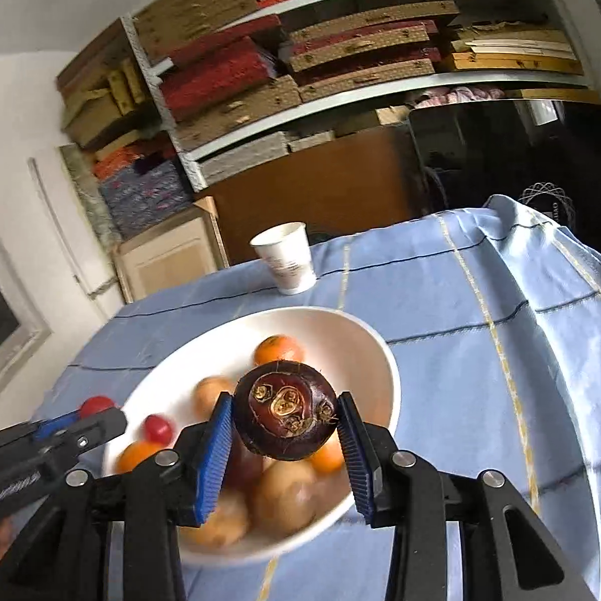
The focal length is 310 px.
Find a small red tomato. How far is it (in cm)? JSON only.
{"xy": [96, 404], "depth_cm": 17.5}
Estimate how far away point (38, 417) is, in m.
0.389
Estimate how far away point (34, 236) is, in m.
1.054
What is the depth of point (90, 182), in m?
1.321
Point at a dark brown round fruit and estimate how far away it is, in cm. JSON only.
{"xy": [283, 406], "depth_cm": 10.6}
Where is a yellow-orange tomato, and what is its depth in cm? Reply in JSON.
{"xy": [277, 348], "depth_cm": 25.8}
